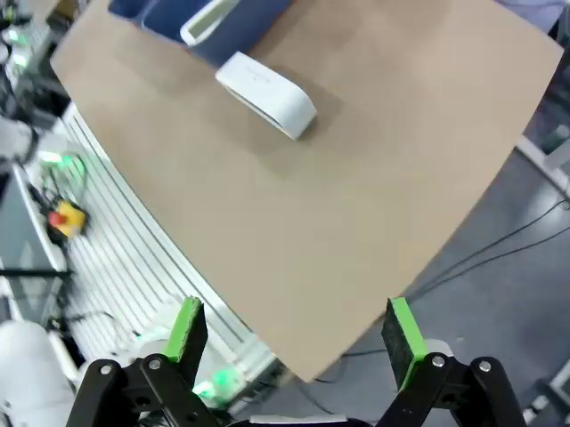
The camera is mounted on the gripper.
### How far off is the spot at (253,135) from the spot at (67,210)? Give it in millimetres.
~624 mm.

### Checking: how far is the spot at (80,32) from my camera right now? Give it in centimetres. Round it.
~73 cm.

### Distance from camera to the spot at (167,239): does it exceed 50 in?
No.

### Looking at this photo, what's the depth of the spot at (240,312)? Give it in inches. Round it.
~16 in.

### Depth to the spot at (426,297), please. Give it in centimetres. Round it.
~116 cm.

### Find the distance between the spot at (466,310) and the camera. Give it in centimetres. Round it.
~110 cm.

